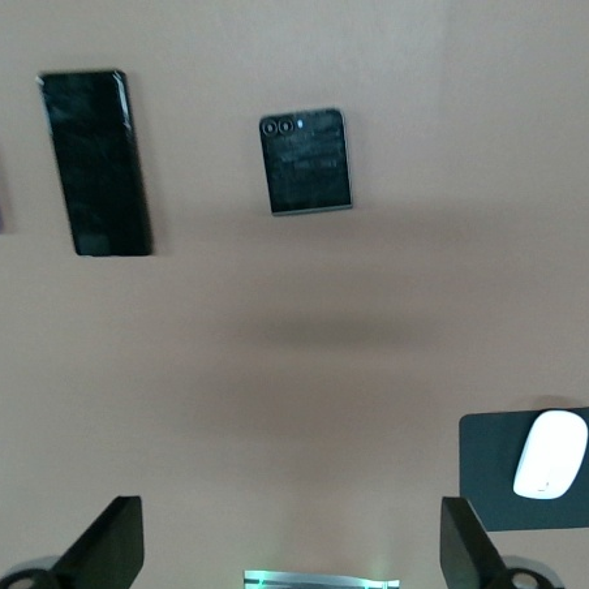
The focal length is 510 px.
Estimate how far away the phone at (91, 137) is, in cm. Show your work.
True span ~ 15.4 cm
Edges: (80, 72), (111, 256)
Span in pixels = sqrt((111 - 80)**2 + (256 - 72)**2) = 187 px
Depth = focal length * true span / span in pixels = 510 * 15.4 / 187 = 42.0 cm
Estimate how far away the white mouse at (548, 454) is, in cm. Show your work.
True span ~ 6.2 cm
Edges: (524, 446), (581, 465)
Span in pixels = sqrt((581 - 524)**2 + (465 - 446)**2) = 60 px
Depth = focal length * true span / span in pixels = 510 * 6.2 / 60 = 52.7 cm
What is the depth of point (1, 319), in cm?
50.8
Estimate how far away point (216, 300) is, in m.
0.488
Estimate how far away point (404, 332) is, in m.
0.490
